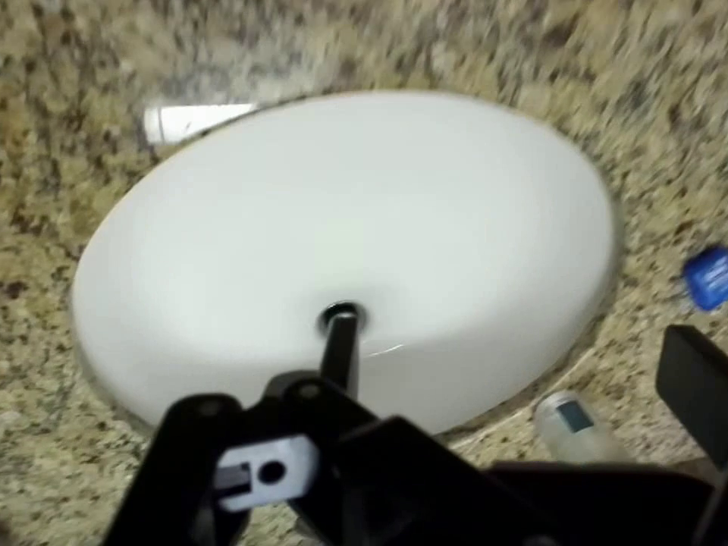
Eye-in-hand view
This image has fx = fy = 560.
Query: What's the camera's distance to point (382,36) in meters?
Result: Along the camera's viewing axis, point (382,36) is 0.310 m out.
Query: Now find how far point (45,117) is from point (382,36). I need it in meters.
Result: The distance separating point (382,36) and point (45,117) is roughly 0.180 m.
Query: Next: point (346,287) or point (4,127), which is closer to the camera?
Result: Measured from the camera, the closer of point (346,287) and point (4,127) is point (4,127).
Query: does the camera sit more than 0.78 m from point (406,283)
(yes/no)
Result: no
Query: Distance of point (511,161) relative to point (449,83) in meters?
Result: Between point (449,83) and point (511,161), the distance is 0.077 m.
